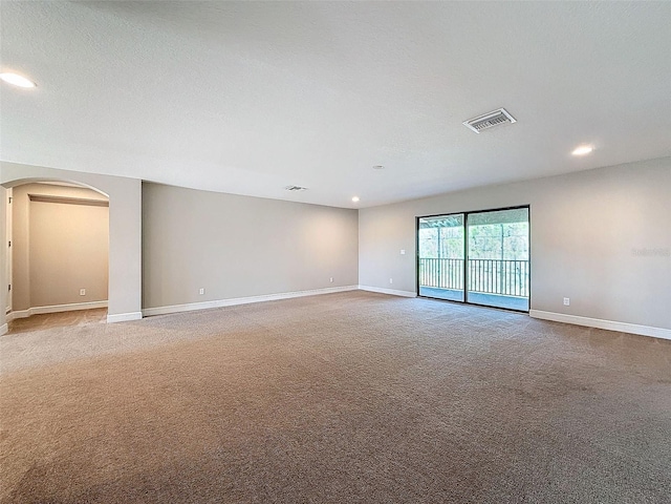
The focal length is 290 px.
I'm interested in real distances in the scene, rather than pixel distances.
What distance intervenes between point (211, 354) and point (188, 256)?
3285 millimetres

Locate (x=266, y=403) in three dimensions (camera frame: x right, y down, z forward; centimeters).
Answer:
(-56, 124, 237)

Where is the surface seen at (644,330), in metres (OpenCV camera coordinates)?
(4.52, 1.14, 4.23)

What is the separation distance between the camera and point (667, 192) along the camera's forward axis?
4070 millimetres

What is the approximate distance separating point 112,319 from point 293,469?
16.2 feet

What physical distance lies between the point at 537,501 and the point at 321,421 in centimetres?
130

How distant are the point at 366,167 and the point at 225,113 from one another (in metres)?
2.36

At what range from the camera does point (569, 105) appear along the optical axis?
2576mm

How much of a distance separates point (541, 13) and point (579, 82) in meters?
0.99

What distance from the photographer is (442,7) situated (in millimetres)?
1539

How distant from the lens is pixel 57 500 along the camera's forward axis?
4.76 feet

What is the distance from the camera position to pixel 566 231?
5.01 meters

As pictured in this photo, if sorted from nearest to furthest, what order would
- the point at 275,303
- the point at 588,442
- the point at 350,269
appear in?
the point at 588,442 < the point at 275,303 < the point at 350,269

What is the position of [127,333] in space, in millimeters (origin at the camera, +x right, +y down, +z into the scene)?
(-3150, 1230, 4375)

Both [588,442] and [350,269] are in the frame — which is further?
[350,269]

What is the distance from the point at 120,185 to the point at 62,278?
279cm

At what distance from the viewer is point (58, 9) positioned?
5.16ft

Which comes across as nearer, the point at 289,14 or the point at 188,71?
the point at 289,14

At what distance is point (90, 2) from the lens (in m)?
1.52

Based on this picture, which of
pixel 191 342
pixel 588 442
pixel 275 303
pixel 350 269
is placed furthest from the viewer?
pixel 350 269

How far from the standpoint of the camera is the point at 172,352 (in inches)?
141

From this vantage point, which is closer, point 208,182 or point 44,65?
point 44,65

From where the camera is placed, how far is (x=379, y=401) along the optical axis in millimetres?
2387
